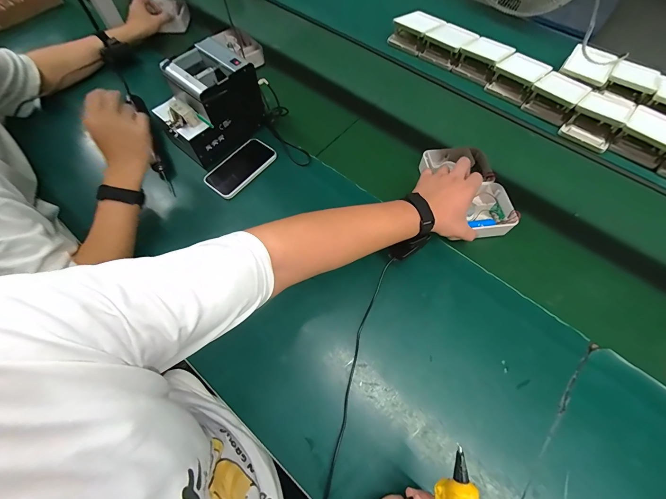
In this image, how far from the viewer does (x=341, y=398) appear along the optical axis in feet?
1.439

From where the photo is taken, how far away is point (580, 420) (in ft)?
1.381

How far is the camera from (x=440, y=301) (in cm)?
50.8

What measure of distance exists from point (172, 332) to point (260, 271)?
0.105 m

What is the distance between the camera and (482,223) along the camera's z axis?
1.787 feet

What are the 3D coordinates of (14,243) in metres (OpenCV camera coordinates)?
(-0.425, -0.009, 0.394)

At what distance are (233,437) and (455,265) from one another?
45.7 cm

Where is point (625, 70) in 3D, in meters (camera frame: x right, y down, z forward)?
(0.715, -0.437, 0.720)

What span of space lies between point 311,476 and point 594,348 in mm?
470

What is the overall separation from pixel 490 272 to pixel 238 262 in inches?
17.14

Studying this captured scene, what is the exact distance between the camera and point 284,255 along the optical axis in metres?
0.360

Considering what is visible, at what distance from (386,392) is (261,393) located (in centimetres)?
19.4

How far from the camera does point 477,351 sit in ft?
1.537

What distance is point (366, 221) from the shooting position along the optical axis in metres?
0.401

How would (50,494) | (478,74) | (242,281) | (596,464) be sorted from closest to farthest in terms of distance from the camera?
1. (50,494)
2. (242,281)
3. (596,464)
4. (478,74)

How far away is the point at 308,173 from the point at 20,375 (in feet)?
1.750

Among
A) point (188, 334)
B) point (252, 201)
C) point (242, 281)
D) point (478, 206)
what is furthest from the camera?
point (252, 201)

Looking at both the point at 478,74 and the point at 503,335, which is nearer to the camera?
the point at 503,335

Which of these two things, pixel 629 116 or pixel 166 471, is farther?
pixel 629 116

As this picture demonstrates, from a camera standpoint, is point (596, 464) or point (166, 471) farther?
point (596, 464)

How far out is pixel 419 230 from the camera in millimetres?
445

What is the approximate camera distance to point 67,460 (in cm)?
17.3

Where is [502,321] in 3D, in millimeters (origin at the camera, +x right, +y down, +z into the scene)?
(280, 119, 486)
